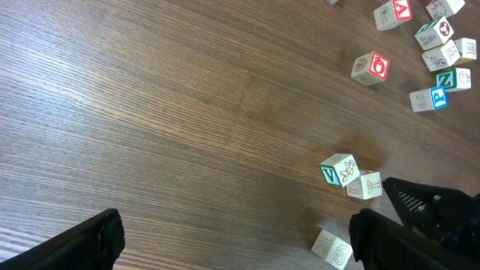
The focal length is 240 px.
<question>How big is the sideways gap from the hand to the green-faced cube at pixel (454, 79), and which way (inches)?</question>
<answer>Right: 12.4 inches</answer>
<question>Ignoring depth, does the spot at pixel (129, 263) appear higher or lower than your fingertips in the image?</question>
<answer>Lower</answer>
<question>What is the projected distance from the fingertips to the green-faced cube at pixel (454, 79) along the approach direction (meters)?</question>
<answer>0.286 meters</answer>
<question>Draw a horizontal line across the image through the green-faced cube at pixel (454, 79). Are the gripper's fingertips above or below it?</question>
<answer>Below</answer>
